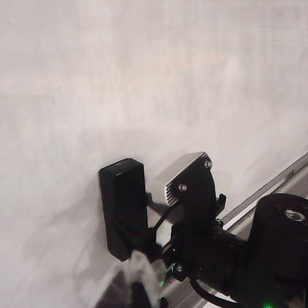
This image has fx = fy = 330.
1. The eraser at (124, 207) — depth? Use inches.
The eraser at (124, 207) sits about 15.0 inches away.
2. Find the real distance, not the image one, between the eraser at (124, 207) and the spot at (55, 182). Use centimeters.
approx 8.3 centimeters
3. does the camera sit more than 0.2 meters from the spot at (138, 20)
Yes
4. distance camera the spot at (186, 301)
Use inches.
I'd estimate 20.0 inches.
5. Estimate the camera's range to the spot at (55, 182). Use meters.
Its depth is about 0.347 meters.
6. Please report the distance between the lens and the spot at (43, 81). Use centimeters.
Roughly 30.8 centimeters.
